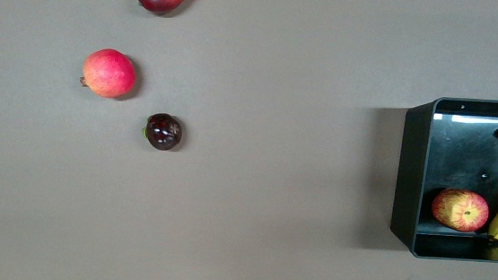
the dark round fruit at (163, 131) aperture needed (centimetres)	5.9
